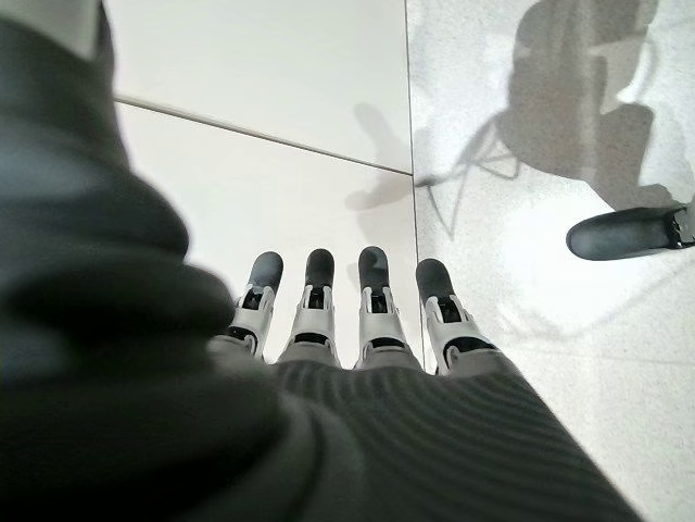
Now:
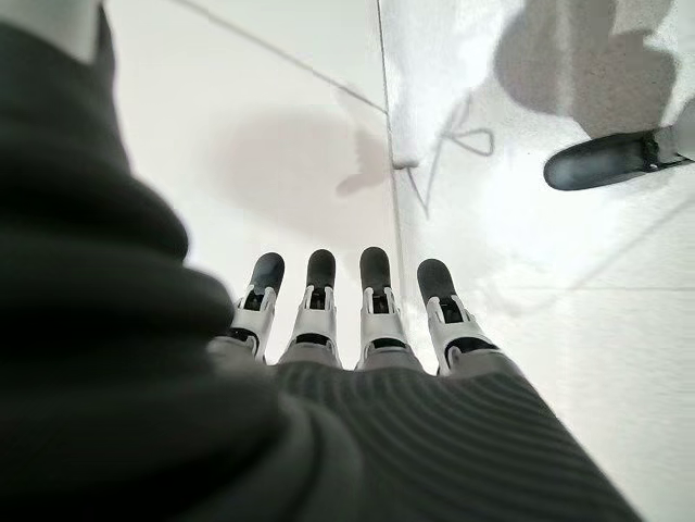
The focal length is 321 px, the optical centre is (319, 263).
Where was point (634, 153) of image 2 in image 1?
[658, 230]
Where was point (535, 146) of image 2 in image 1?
[558, 213]
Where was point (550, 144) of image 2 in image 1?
[572, 211]
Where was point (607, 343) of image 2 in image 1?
[630, 414]
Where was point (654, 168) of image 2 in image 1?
[678, 246]
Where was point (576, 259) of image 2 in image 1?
[599, 326]
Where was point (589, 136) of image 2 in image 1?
[612, 208]
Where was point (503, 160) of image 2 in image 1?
[525, 224]
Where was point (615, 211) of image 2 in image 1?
[638, 282]
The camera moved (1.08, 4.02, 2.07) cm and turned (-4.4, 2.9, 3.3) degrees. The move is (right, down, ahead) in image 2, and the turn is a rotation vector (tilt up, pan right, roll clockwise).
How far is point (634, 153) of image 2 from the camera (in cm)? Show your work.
In image 1: (658, 230)
Lens distortion: small
Without the rotation = (658, 230) rotated by (4.4, -2.9, -3.3) degrees = (626, 189)
Parallax in y = 189 - 153 = 36 px
Pixels from centre = 189 - 263 = -74 px
Depth = (focal length * move down - pixels from centre * move ahead) / parallax = (321 * 4.02 - (-74) * 2.07) / 36 = (1290.42 - (-153.18)) / 36 = 1443.6 / 36 = 40.1 cm
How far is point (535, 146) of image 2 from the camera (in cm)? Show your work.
In image 1: (558, 213)
Lens distortion: small
Without the rotation = (558, 213) rotated by (4.4, -2.9, -3.3) degrees = (533, 177)
Parallax in y = 177 - 146 = 31 px
Pixels from centre = 177 - 263 = -86 px
Depth = (focal length * move down - pixels from centre * move ahead) / parallax = (321 * 4.02 - (-86) * 2.07) / 31 = (1290.42 - (-178.02)) / 31 = 1468.44 / 31 = 47.4 cm
